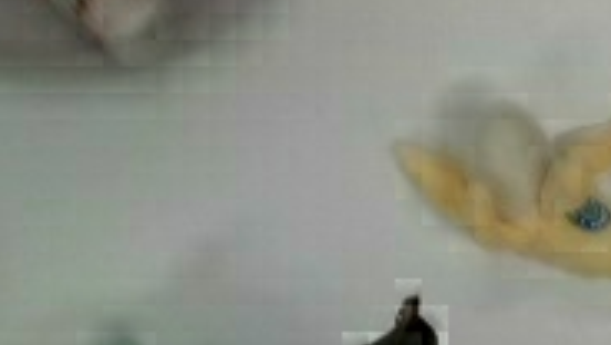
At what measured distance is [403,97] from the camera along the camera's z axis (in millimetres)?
455

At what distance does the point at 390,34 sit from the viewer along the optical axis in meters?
0.46

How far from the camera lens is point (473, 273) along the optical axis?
0.46m

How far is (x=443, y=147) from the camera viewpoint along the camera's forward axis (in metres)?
0.45

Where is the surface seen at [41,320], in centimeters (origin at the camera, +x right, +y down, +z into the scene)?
(-11.3, 6.4, 47.5)

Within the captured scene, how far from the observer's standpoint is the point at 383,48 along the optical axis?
1.497ft

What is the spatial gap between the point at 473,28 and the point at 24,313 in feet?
0.77

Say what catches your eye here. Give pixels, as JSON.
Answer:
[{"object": "banana", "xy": [539, 200]}]

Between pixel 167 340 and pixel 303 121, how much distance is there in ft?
0.37

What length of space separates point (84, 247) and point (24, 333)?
0.04 meters

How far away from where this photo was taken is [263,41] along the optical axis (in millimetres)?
461

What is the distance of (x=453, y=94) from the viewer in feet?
1.49

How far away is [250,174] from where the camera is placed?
460mm

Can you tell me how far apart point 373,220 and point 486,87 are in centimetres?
7.8

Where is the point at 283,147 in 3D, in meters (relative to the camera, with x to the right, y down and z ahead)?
(-0.009, -0.011, 0.458)
